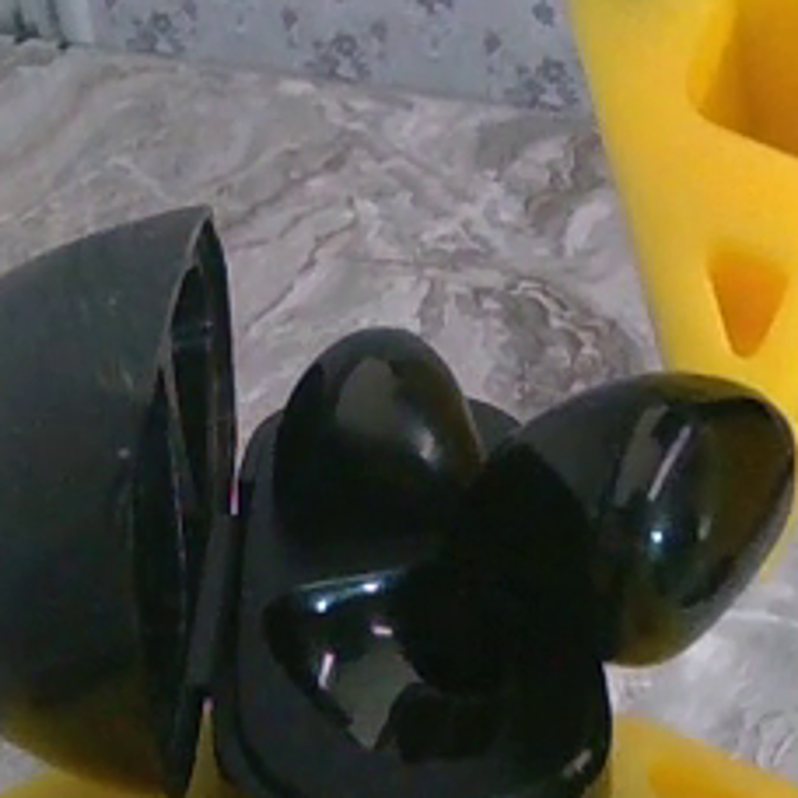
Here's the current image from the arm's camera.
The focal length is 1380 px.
Input: Left or right: which way does the protruding earbud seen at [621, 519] travel to reach the glossy black plastic charging case seen at [393, 596] in this shot?
Output: left
Input: Suppose the fingers open to 3.4 centimetres. Is the protruding earbud too wide to slip between them? Write 1 for yes and 0 for no.
Output: 0
